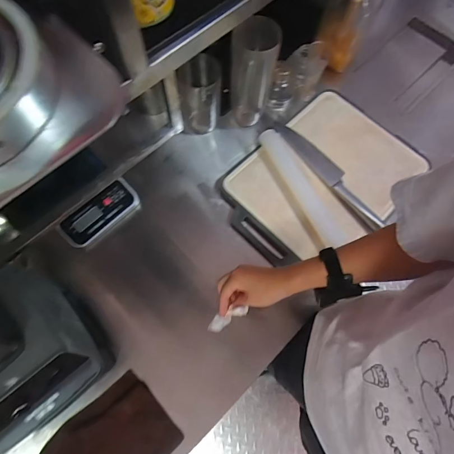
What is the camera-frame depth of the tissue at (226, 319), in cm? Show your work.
Edge pixels: (209, 331), (247, 306)
Physical size across the line of sight ~ 7.7 cm
Apparent size = sqrt((247 - 209)**2 + (331 - 306)**2) = 45 px
Focal length ~ 320 px
Distance = focal length * physical size / apparent size = 320 * 7.7 / 45 = 54.8 cm
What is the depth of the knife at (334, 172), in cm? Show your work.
Edge pixels: (281, 125), (383, 226)
Physical size across the line of sight ~ 30.6 cm
Apparent size = sqrt((383 - 281)**2 + (226 - 125)**2) = 144 px
Distance = focal length * physical size / apparent size = 320 * 30.6 / 144 = 68.0 cm
